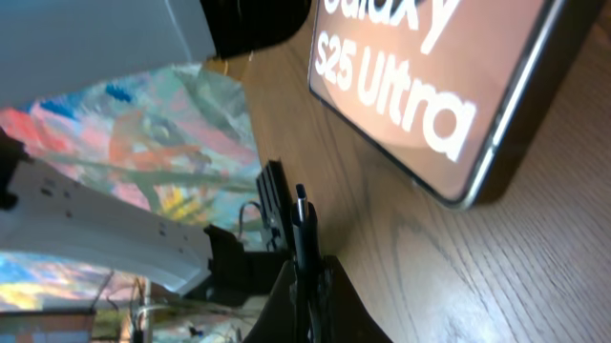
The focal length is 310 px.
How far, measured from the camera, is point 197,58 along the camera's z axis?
18.3 cm

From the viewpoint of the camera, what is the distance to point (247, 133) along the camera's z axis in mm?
1011

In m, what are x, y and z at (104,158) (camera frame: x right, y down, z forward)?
(-0.605, -0.035, 0.939)

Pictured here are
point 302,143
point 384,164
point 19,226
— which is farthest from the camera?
point 302,143

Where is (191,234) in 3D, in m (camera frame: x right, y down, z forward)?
(-0.126, 0.074, 0.351)

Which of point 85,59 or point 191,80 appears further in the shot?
point 191,80

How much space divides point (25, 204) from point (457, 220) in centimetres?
34.7

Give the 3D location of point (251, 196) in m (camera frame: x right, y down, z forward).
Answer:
(-0.211, 0.110, 1.280)

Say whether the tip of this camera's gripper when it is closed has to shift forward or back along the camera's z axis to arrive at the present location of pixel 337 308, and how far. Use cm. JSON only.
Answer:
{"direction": "back", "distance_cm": 3.1}

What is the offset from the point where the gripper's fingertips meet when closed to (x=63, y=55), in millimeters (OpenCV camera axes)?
(-125, -95, 66)

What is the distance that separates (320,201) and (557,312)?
29.1 cm

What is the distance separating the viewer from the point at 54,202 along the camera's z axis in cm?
24.3

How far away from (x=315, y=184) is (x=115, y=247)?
0.274 m

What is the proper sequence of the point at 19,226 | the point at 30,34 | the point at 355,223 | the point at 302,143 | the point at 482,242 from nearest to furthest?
the point at 30,34, the point at 19,226, the point at 482,242, the point at 355,223, the point at 302,143

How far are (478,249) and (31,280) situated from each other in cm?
180.0

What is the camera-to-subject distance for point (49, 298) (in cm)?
151.8

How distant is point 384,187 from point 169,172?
2.914ft

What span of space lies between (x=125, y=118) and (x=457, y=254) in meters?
0.882

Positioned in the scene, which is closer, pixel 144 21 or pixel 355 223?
pixel 144 21

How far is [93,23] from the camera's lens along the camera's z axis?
0.507 feet

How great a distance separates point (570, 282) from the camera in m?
0.208

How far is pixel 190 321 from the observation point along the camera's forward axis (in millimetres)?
2239

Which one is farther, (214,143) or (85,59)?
(214,143)

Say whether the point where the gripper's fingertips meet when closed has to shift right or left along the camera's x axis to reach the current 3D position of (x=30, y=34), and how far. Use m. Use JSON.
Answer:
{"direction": "left", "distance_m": 0.132}

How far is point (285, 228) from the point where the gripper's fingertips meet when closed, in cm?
38.4

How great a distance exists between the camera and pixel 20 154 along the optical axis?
9.37 inches

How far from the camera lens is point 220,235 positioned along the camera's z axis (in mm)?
388
